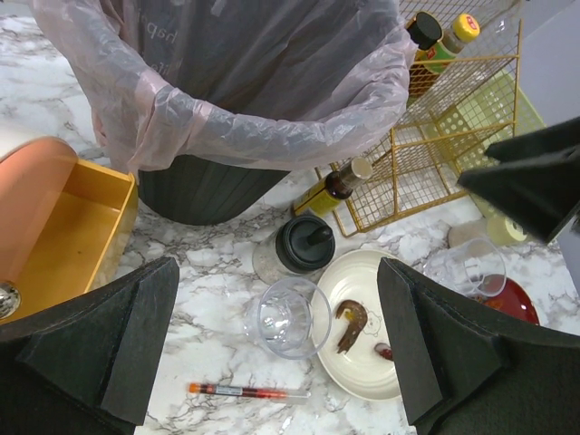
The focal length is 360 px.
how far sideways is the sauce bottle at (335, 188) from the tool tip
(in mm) 56 millimetres right.
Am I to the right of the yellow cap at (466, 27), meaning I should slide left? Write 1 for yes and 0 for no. 0
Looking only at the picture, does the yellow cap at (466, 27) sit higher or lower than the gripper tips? In the picture, the yellow cap at (466, 27) appears higher than the gripper tips.
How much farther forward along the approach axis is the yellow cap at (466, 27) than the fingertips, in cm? It's 35.8 centimetres.
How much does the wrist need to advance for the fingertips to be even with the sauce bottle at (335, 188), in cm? About 21.3 centimetres along the axis.
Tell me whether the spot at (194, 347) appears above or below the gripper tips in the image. The spot at (194, 347) appears below the gripper tips in the image.
